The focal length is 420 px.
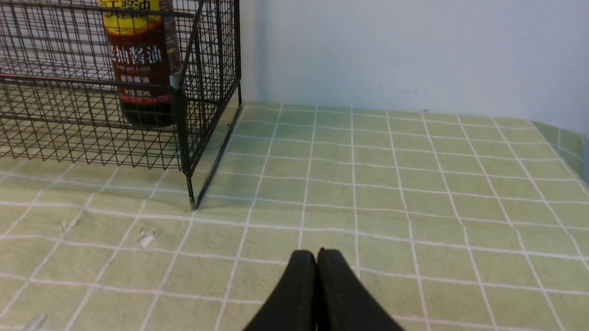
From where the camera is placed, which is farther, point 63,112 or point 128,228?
point 63,112

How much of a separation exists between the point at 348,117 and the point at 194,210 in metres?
0.27

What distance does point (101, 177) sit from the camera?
0.42 m

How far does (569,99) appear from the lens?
0.57 m

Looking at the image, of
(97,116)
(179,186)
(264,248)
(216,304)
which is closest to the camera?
(216,304)

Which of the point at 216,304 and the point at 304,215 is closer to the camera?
the point at 216,304

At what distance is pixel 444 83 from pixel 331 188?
0.847 ft

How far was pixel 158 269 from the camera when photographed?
12.86 inches

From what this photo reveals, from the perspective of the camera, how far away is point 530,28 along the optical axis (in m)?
0.52

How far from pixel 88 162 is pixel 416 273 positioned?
0.34m

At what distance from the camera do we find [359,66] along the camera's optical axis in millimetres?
566

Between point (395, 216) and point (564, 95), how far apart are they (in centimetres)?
34.9

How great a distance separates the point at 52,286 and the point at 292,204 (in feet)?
0.68

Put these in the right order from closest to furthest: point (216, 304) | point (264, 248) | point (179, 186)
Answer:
point (216, 304), point (264, 248), point (179, 186)

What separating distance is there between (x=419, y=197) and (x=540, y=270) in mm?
124

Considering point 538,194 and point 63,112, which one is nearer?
point 538,194

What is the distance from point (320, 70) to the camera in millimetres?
572

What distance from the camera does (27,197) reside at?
0.39m

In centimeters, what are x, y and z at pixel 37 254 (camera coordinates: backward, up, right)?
(-33.0, -6.5, -20.9)

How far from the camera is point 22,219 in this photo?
1.192 feet

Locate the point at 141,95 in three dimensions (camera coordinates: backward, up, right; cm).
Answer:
(-40.8, 7.6, -15.7)

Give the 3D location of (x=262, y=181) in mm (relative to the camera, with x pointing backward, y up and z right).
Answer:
(-435, -9, -43)

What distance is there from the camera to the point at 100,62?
559mm
